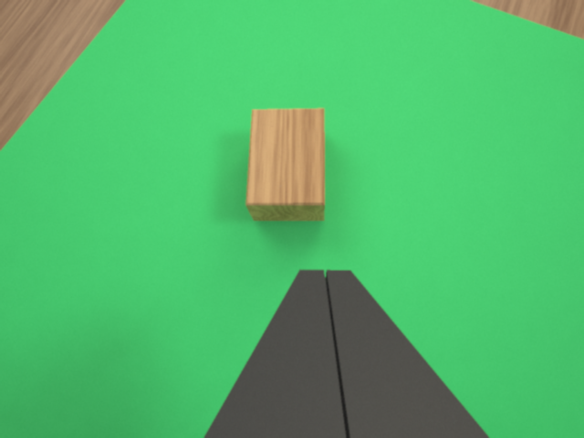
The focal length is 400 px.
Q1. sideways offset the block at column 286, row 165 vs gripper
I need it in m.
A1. left by 0.013

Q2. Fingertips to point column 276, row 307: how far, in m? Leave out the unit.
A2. 0.112

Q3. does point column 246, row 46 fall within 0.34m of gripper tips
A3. Yes.

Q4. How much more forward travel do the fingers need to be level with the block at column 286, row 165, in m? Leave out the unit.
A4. 0.107

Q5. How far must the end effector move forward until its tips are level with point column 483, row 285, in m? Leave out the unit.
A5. 0.067

